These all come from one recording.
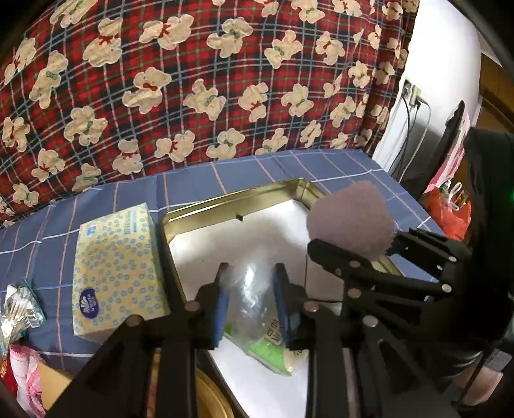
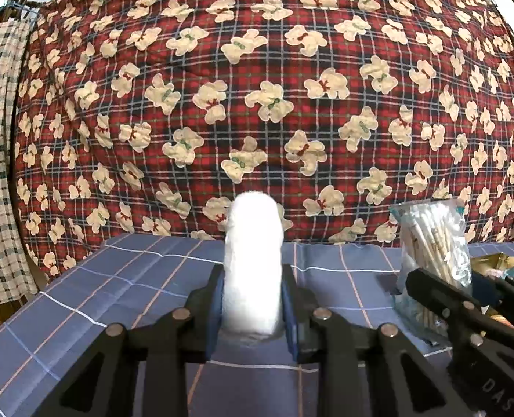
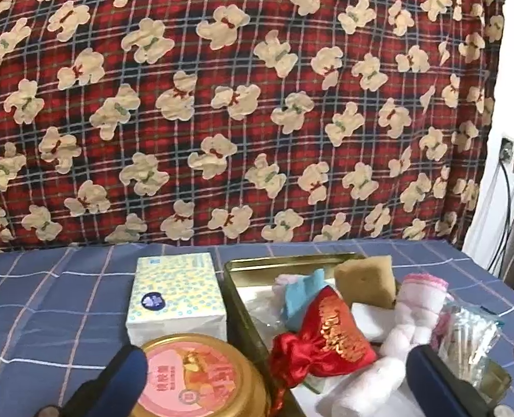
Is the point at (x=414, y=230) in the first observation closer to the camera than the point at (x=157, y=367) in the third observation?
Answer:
Yes.
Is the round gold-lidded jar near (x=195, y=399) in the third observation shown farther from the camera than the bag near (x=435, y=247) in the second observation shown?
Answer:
Yes.
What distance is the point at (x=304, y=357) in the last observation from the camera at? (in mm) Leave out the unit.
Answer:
189
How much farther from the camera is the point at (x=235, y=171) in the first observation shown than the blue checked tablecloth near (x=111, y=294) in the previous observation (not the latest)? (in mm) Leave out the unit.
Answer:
104
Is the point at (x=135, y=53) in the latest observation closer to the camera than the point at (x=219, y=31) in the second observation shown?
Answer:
No.
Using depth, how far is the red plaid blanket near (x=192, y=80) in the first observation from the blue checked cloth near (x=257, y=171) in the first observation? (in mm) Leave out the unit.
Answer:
196
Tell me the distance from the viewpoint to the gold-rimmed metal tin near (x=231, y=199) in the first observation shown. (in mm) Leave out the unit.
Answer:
228
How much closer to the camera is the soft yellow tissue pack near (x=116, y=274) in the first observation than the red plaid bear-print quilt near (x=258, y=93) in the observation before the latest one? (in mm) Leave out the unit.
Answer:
199
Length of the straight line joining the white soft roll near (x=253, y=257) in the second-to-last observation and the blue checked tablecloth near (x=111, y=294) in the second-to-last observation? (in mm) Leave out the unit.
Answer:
253
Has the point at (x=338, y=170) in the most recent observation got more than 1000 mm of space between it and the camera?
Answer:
No.
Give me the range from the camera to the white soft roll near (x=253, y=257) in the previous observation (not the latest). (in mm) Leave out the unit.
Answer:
106
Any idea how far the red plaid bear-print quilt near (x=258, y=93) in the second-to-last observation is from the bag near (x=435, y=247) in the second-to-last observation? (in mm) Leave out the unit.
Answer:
326
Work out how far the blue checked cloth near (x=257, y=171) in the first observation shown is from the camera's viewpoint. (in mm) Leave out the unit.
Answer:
353
